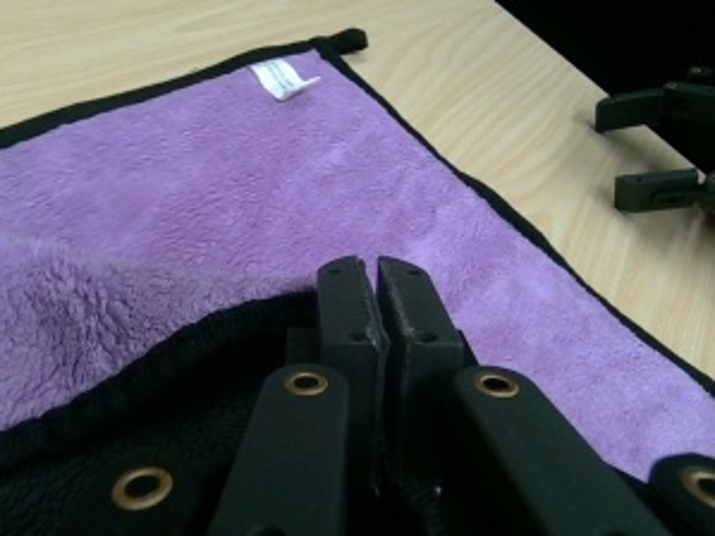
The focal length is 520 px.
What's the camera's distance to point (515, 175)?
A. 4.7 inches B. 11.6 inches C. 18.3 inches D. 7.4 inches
B
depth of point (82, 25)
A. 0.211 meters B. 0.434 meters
A
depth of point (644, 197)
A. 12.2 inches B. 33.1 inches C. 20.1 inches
A
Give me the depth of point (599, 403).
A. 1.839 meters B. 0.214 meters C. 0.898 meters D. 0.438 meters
B
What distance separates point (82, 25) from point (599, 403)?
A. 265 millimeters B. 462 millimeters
A
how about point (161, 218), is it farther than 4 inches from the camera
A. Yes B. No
A
